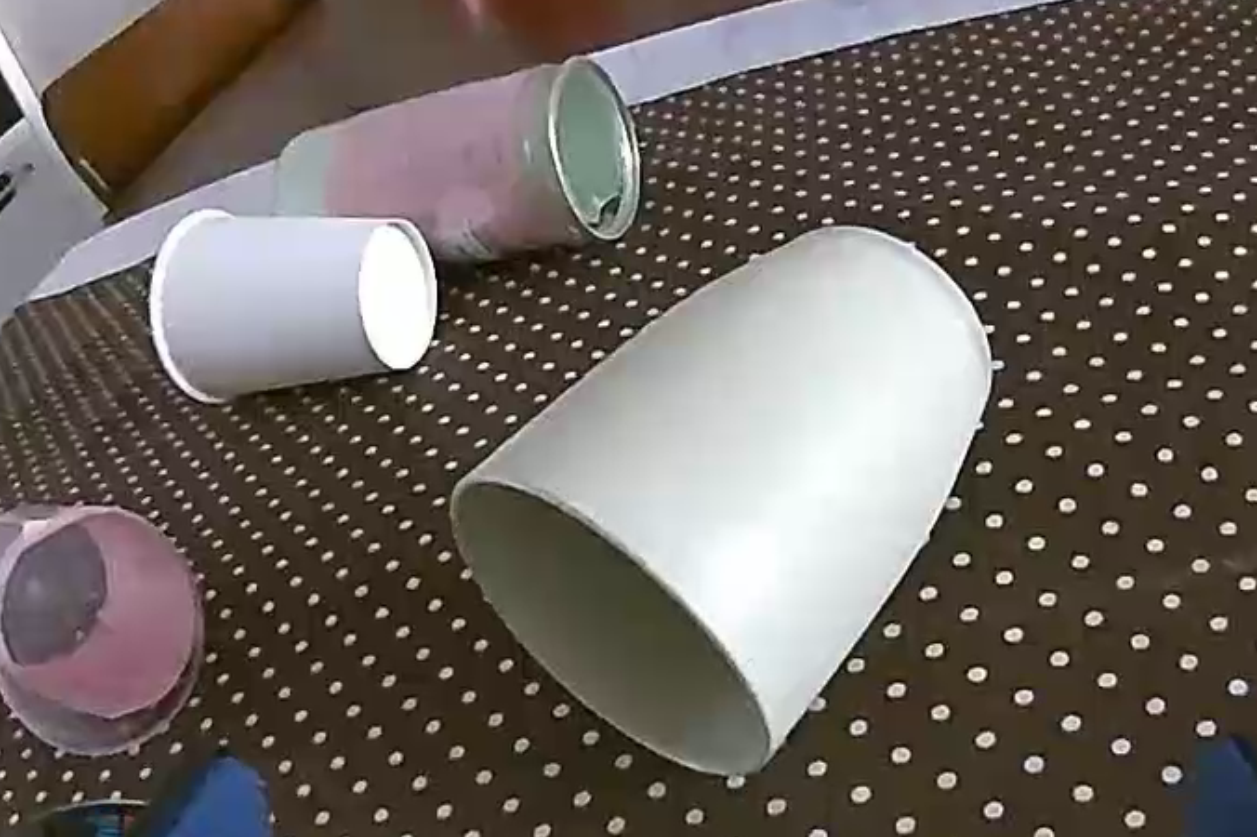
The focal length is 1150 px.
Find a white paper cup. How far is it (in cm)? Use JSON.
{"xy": [714, 512], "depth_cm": 19.2}
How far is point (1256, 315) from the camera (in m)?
0.281
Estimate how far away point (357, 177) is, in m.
0.407
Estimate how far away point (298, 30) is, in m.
0.933
